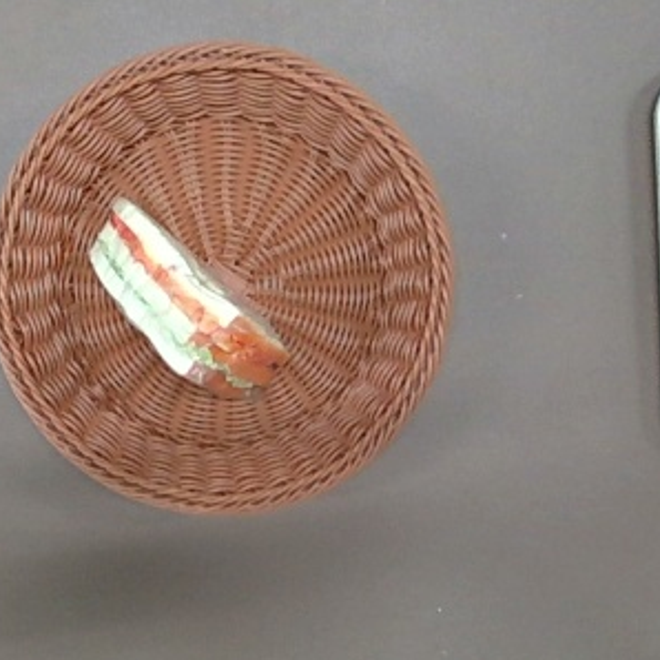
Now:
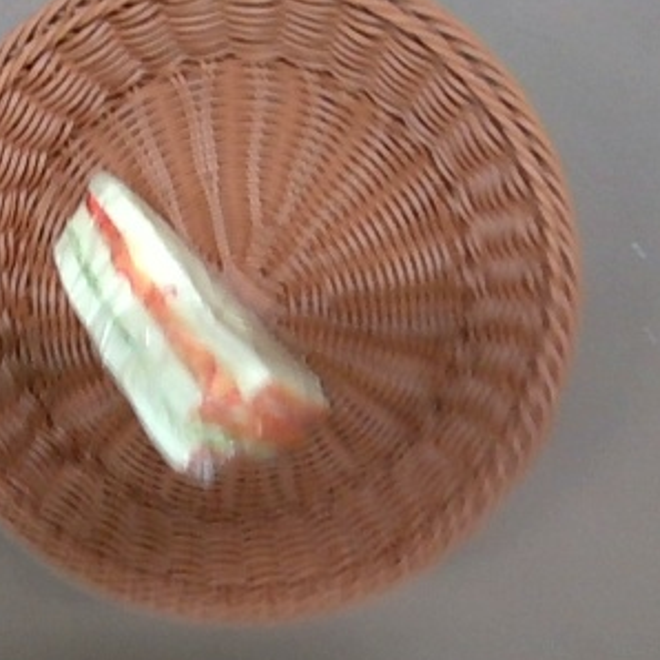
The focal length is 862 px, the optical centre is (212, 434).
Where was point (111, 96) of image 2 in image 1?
[125, 147]
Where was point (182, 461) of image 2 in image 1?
[184, 372]
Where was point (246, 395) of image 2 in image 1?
[226, 330]
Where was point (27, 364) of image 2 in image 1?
[72, 338]
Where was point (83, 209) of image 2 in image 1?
[108, 225]
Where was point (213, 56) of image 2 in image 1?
[194, 117]
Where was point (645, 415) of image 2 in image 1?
[523, 356]
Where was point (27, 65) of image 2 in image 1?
[70, 128]
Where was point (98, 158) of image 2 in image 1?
[118, 190]
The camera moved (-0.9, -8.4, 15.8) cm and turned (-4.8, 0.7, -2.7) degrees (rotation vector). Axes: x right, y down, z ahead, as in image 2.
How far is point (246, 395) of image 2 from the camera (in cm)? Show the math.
Same point in image 1: (226, 330)
Lens distortion: small
Corrected for the turn = (226, 330) rotated by (4.8, -0.7, 2.7) degrees = (222, 256)
Parallax in y = 256 - 395 = -139 px
Pixels from centre = 256 - 434 = -178 px
Depth = (focal length * move down - pixels from centre * move ahead) / parallax = (862 * (-8.4) - (-178) * 15.8) / (-139) = (-7240.8 - (-2812.4)) / (-139) = -4428.4 / (-139) = 31.9 cm
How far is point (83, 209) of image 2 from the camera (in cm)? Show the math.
Same point in image 1: (108, 225)
Lens distortion: small
Corrected for the turn = (108, 225) rotated by (4.8, -0.7, 2.7) degrees = (107, 141)
Parallax in y = 141 - 209 = -68 px
Pixels from centre = 141 - 434 = -293 px
Depth = (focal length * move down - pixels from centre * move ahead) / parallax = (862 * (-8.4) - (-293) * 15.8) / (-68) = (-7240.8 - (-4629.4)) / (-68) = -2611.4 / (-68) = 38.4 cm
